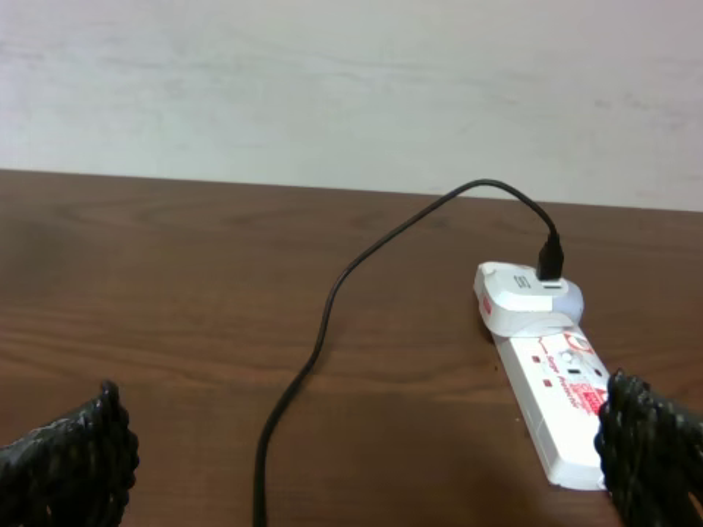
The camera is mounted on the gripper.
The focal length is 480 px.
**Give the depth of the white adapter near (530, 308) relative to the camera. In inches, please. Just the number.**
13.0

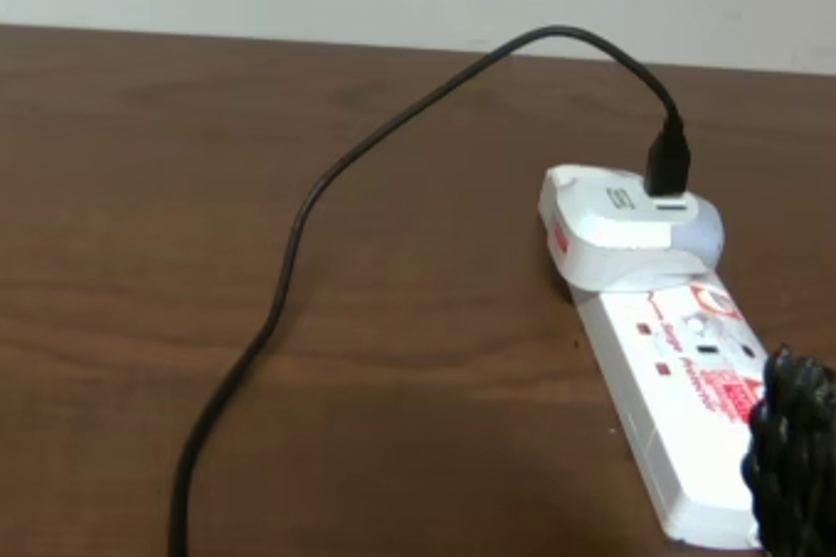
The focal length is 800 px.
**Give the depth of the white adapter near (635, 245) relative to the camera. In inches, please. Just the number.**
13.0

